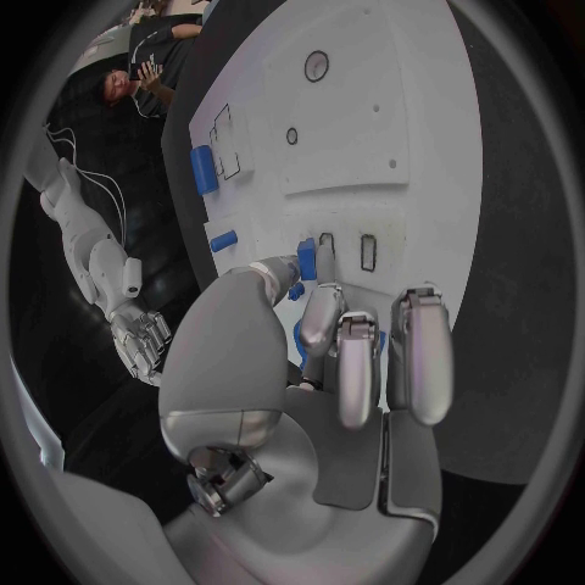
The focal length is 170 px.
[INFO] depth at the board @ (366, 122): 8.2cm
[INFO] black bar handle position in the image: not found
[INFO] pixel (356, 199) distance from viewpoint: 11.5cm
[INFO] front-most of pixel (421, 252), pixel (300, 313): pixel (421, 252)
